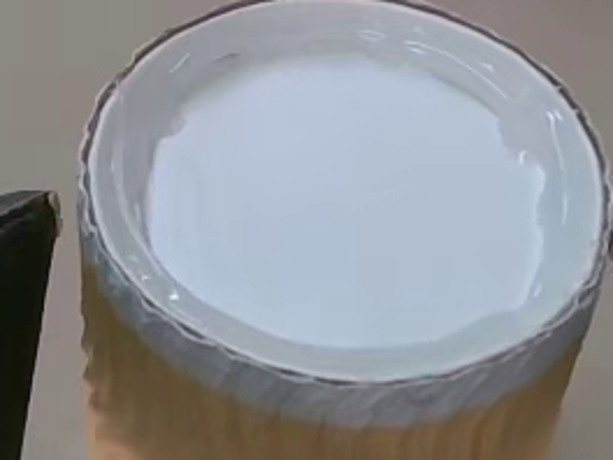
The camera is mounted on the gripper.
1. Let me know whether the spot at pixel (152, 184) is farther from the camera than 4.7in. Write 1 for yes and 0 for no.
0
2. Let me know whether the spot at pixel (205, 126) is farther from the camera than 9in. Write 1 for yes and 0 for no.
0
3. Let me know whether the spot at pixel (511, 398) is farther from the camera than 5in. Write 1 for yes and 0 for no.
0
